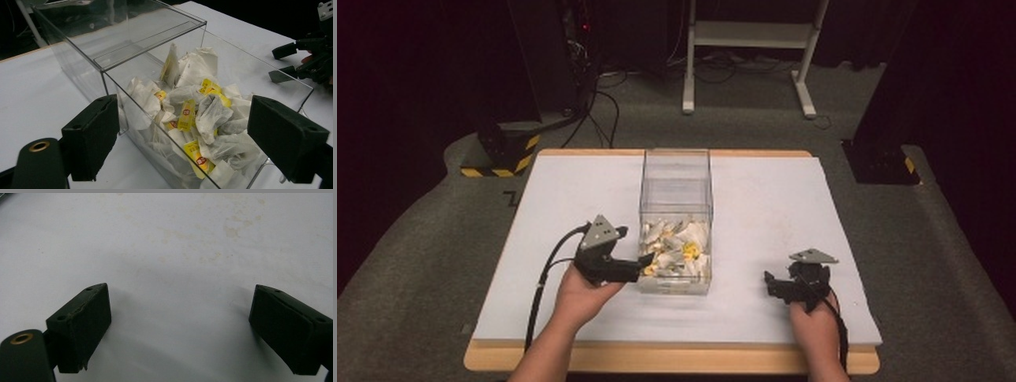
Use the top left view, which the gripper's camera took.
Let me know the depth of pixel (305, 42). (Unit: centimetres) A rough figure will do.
32 centimetres

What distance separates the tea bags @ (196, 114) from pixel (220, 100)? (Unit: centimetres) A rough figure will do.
3 centimetres

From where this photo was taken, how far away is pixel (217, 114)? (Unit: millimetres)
173 millimetres

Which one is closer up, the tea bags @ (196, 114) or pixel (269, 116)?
Pixel (269, 116)

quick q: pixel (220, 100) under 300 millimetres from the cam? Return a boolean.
True

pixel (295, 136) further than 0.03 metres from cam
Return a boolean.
True

